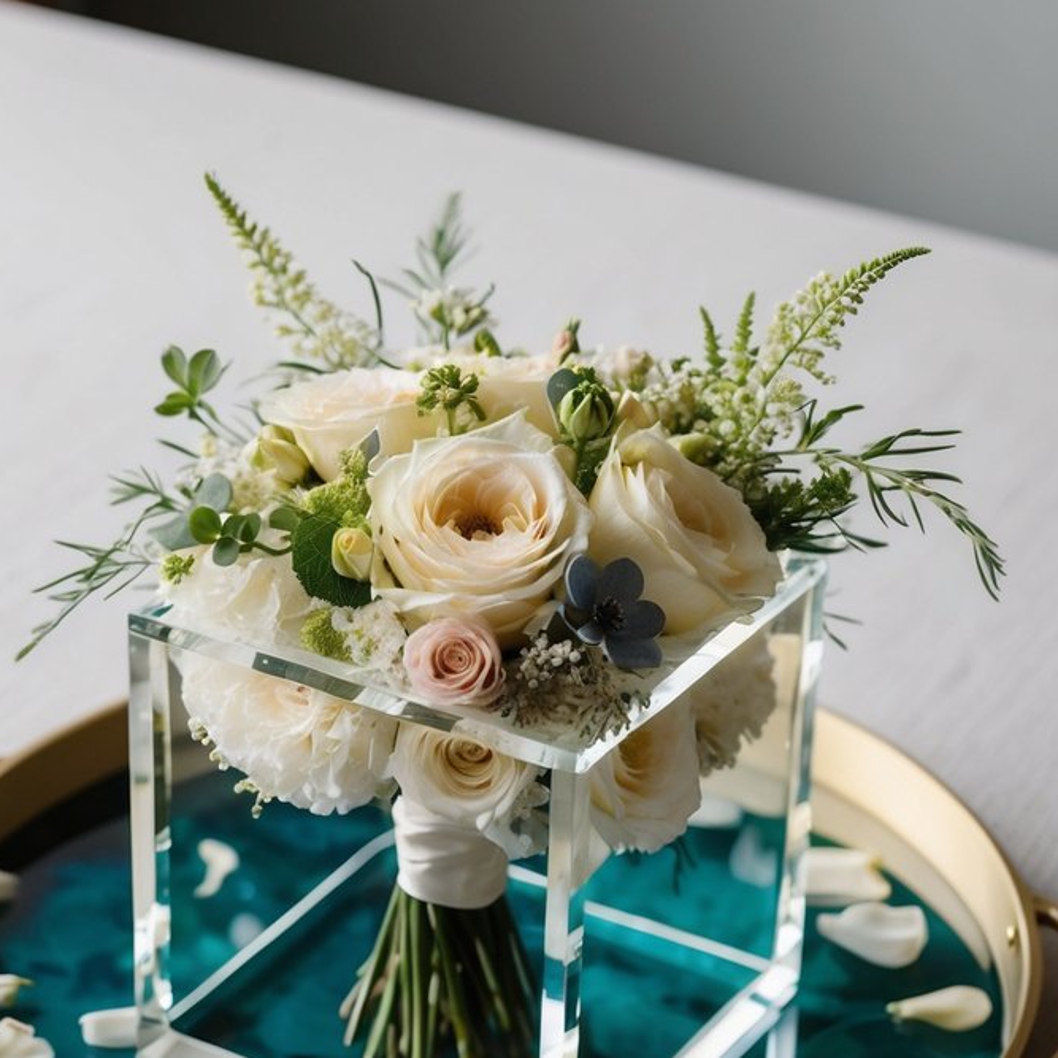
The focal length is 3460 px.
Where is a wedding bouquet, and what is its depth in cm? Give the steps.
Pixel: (495, 589)
Endpoints: (256, 797), (919, 249)
Size in pixels = √((919 - 256)² + (797 - 249)²) = 860 px
Actual size ≈ 27.4 cm
Depth = focal length × actual size / size in pixels = 3460 × 27.4 / 860 = 110.2 cm
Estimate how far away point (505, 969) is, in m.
1.19
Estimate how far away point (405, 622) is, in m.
1.08
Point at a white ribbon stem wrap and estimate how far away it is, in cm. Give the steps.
Pixel: (446, 860)
Endpoints: (395, 822), (500, 897)
Size in pixels = √((500 - 395)² + (897 - 822)²) = 129 px
Actual size ≈ 4.3 cm
Depth = focal length × actual size / size in pixels = 3460 × 4.3 / 129 = 115.3 cm
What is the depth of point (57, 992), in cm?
124.6
